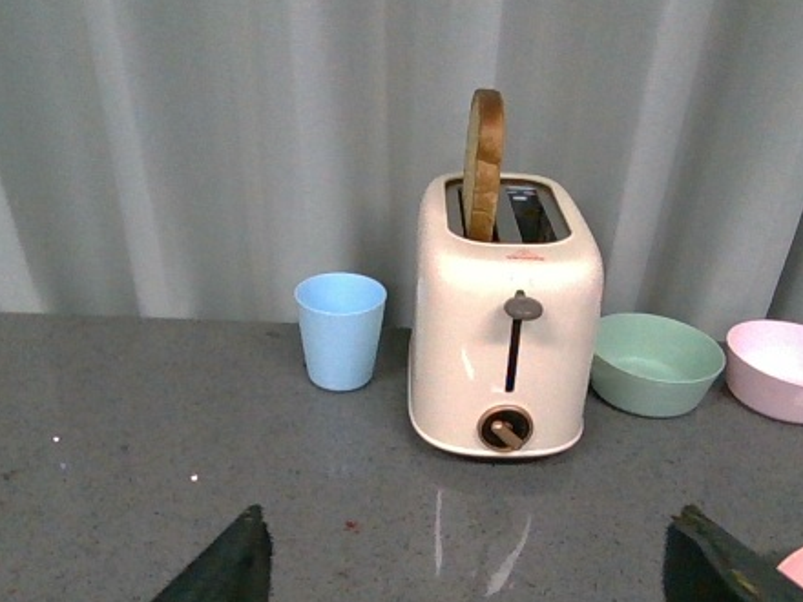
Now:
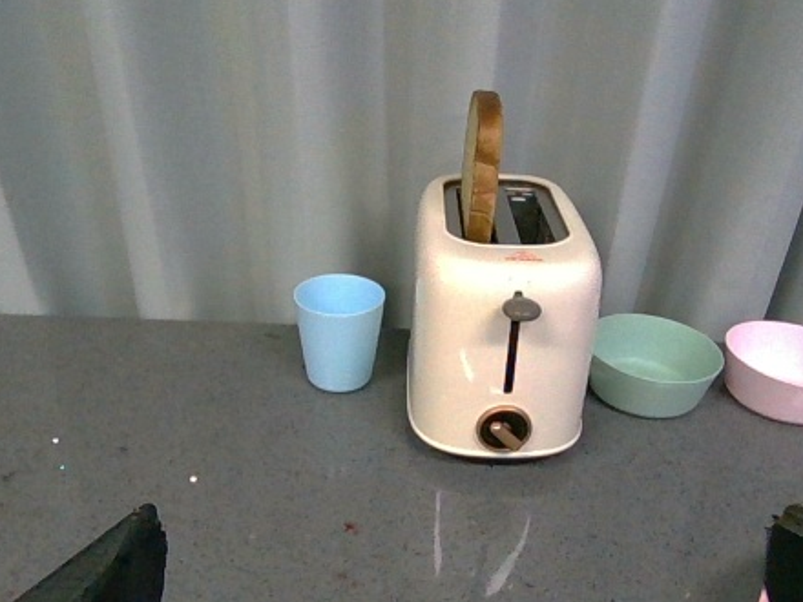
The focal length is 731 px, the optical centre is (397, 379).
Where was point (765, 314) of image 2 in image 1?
[767, 314]
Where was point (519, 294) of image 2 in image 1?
[520, 293]
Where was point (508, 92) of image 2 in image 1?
[509, 90]
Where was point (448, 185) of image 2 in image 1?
[449, 183]
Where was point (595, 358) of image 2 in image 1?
[597, 357]
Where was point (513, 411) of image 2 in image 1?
[514, 410]
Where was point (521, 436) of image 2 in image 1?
[522, 435]
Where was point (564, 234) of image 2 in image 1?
[566, 233]
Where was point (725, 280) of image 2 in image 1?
[727, 279]
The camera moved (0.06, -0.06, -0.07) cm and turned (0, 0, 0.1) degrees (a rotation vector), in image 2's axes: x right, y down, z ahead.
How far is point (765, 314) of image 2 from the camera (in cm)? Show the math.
In image 1: (767, 314)
Lens distortion: small
Without the rotation = (767, 314) rotated by (0, 0, -0.1) degrees = (767, 313)
Shift in x = 767 - 765 = 2 px, too small to triangulate
Depth ≈ 75.9 cm
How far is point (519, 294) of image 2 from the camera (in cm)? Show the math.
In image 1: (520, 293)
Lens distortion: small
Without the rotation = (520, 293) rotated by (0, 0, -0.1) degrees = (520, 293)
Shift in x = 520 - 519 = 1 px, too small to triangulate
Depth ≈ 48.2 cm
